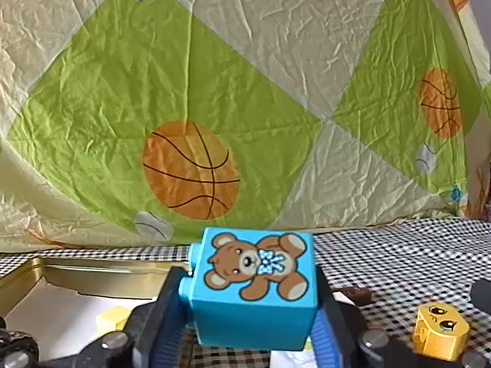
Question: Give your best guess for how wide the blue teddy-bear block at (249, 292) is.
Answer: 0.042 meters.

